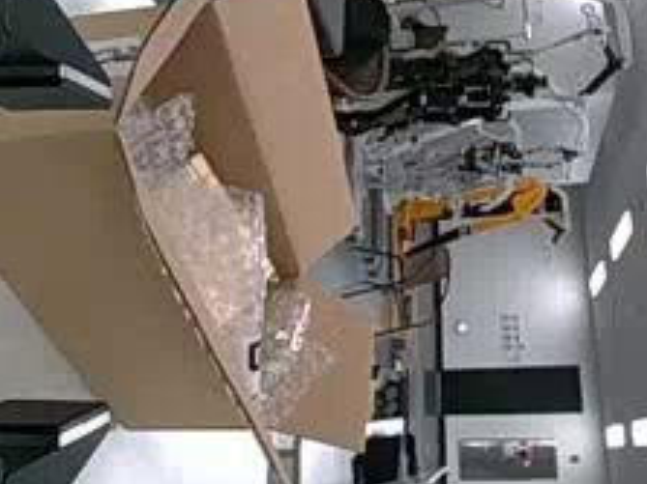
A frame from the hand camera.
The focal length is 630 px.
(1) Is a cardboard box visible? Return a boolean.
Solution: True
(2) Need the farther of pixel x=488, y=349 and pixel x=201, y=97 from the camera.
Solution: pixel x=488, y=349
(3) i need the depth for pixel x=27, y=213
Give it in centimeters. Just the number.
Solution: 33.1
